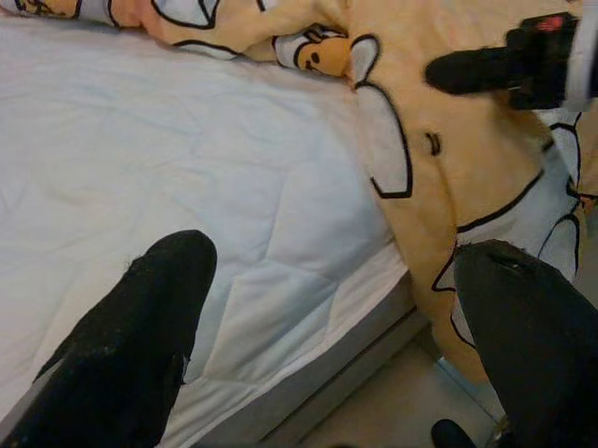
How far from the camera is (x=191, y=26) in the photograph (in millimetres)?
444

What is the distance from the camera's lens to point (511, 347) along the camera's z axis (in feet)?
0.244

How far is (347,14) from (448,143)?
0.173 meters

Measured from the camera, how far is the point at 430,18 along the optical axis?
0.350 meters

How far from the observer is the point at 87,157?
0.368 m

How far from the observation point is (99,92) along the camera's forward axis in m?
0.428

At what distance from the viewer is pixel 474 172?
1.067ft

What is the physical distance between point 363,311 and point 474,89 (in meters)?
0.217

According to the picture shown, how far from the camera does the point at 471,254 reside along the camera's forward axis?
9.4 centimetres

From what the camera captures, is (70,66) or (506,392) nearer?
(506,392)

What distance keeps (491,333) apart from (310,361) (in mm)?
289

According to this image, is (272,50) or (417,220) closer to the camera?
(417,220)

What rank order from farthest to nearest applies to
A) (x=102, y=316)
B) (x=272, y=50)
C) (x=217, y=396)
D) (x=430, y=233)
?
(x=272, y=50) > (x=430, y=233) > (x=217, y=396) > (x=102, y=316)

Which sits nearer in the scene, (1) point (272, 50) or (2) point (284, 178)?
(2) point (284, 178)

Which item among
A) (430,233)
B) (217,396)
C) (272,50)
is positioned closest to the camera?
(217,396)

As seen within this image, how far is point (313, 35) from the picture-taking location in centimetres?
40.3

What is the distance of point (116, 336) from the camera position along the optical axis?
0.060 metres

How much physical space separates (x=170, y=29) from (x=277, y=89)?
0.164 metres

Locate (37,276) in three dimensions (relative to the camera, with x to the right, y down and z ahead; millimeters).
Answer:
(-205, 39, 297)

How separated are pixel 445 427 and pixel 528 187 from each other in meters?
0.648

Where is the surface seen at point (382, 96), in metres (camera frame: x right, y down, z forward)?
(0.074, -0.120, 0.353)

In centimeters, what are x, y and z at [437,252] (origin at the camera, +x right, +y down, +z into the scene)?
(13.1, 2.5, 37.1)

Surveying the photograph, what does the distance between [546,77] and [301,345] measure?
0.283 meters
